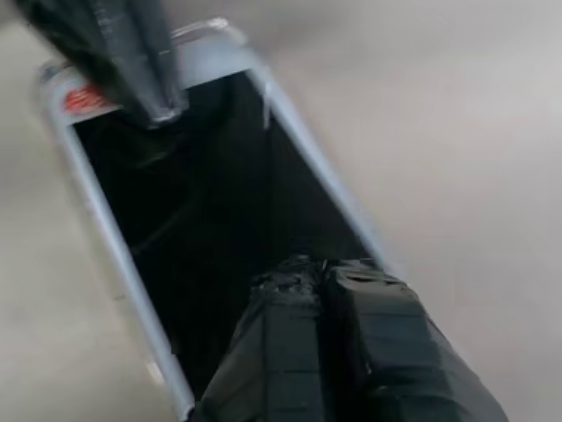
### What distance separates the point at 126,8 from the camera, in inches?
5.4 in

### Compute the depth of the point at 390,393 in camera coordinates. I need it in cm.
6.0 cm

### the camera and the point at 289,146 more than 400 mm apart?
nope

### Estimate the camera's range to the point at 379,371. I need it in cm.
6.2 cm

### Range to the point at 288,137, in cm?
16.1 cm

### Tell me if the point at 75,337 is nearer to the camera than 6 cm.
nope

